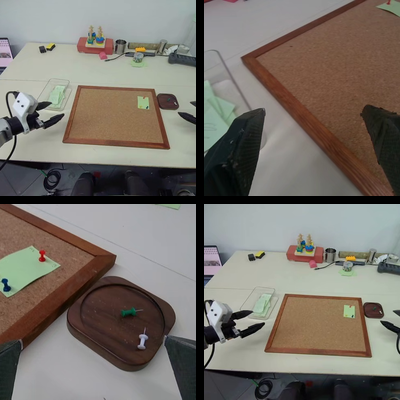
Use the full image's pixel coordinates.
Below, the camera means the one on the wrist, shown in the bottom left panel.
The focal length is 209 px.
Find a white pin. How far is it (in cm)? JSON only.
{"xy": [141, 340], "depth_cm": 18.4}
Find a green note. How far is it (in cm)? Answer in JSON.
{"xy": [20, 270], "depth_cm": 23.0}
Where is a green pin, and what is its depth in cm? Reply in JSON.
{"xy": [127, 312], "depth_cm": 20.2}
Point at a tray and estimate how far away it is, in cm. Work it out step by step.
Pixel: (121, 321)
Edges: (84, 294), (159, 347)
Size in the image = √((159 - 84)² + (347 - 294)²) = 92 px
Physical size ≈ 8.8 cm
Depth = focal length · physical size / size in the image = 209 · 8.8 / 92 = 20.0 cm
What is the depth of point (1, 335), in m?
0.18
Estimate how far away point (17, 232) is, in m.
0.28
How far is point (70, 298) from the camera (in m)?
0.21
